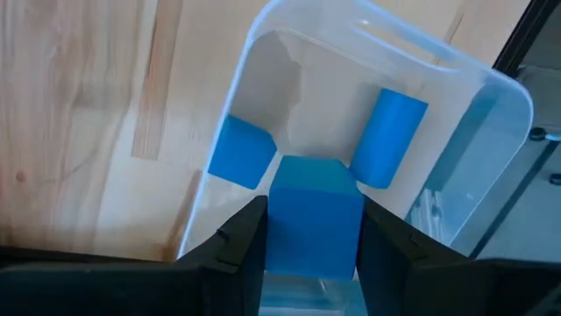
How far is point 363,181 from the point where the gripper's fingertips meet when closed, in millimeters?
93

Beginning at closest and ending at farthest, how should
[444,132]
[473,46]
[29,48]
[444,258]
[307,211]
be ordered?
[444,258] → [307,211] → [29,48] → [473,46] → [444,132]

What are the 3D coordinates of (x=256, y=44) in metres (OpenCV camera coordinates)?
(-0.015, -0.069, 0.168)

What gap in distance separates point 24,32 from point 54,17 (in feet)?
0.056

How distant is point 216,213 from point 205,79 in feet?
0.317

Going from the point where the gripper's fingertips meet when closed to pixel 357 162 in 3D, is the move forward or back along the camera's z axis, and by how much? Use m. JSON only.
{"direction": "forward", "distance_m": 0.084}

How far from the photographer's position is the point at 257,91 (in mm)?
180

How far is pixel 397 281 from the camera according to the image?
0.219 ft

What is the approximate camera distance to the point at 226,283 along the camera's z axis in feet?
0.158

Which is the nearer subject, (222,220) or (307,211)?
(307,211)

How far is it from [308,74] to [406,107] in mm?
64

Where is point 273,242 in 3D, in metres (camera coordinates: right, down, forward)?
(-0.003, 0.026, 0.089)

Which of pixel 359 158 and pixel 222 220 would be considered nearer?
pixel 359 158

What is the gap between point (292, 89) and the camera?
184 mm

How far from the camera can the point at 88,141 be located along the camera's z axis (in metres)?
0.171

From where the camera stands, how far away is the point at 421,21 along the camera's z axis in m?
0.185

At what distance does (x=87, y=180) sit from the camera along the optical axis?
18.0 cm

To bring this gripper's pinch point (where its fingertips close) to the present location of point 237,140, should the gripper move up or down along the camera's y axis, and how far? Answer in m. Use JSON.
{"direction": "up", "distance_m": 0.030}

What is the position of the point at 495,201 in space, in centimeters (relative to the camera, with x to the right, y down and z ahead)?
(125.6, 24.0, 165.5)

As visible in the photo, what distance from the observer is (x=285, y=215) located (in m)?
0.088

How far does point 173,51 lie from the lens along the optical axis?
161 millimetres

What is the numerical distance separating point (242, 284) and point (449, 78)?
21.5 centimetres

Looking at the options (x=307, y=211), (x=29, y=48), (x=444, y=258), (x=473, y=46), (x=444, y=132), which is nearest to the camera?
(x=444, y=258)

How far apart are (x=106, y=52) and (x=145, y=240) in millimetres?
130

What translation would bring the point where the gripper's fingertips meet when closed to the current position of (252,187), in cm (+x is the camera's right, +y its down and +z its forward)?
(-2.8, -0.3, 5.8)

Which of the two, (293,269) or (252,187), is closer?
(293,269)

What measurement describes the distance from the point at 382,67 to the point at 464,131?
0.317ft
